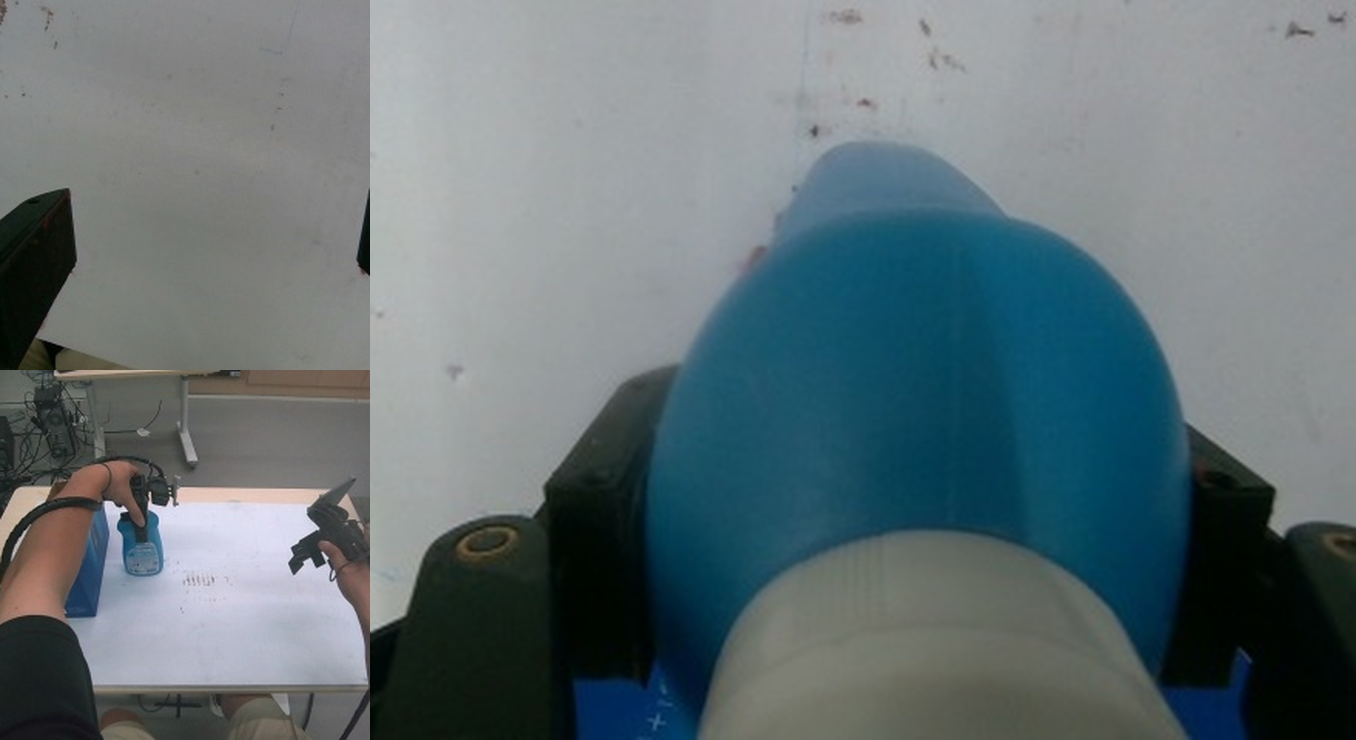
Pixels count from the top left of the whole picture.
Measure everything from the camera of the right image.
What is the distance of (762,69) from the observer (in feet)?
0.646

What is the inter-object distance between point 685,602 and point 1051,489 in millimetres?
39

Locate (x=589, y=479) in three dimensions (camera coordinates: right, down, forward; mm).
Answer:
(-31, 12, 74)

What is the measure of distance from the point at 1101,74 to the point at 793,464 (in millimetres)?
190

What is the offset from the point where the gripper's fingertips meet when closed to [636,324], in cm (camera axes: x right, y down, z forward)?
(-7.6, -2.3, 10.5)

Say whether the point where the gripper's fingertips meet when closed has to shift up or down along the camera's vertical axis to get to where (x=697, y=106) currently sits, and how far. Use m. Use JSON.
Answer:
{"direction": "up", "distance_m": 0.087}

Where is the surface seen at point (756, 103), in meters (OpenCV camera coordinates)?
(-0.033, -0.081, 0.200)

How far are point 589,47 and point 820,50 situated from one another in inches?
2.69

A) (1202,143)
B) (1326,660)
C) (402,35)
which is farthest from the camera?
(1202,143)

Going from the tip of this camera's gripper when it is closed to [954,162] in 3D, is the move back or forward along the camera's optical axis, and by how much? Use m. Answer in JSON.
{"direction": "forward", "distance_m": 0.097}

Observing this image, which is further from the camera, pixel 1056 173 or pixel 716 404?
pixel 1056 173

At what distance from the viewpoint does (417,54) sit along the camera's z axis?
7.33 inches

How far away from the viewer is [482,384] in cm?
22.0

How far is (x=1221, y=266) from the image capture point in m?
0.231

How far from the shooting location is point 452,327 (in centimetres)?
21.3

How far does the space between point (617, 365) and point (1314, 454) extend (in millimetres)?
253

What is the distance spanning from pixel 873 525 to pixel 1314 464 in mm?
257

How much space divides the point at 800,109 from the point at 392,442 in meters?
0.183

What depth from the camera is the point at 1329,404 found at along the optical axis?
251 millimetres

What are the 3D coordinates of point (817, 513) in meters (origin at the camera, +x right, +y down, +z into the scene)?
(-0.004, 0.014, 0.063)

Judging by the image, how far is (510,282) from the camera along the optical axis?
8.26 inches

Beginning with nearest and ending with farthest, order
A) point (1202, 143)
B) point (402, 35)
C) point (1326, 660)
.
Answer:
point (1326, 660), point (402, 35), point (1202, 143)

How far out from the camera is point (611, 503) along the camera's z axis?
72 mm

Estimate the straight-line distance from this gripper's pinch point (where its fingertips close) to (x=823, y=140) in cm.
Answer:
12.1

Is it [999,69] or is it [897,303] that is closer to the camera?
[897,303]

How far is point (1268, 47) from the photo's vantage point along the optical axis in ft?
0.685

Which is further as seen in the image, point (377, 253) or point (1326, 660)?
point (377, 253)
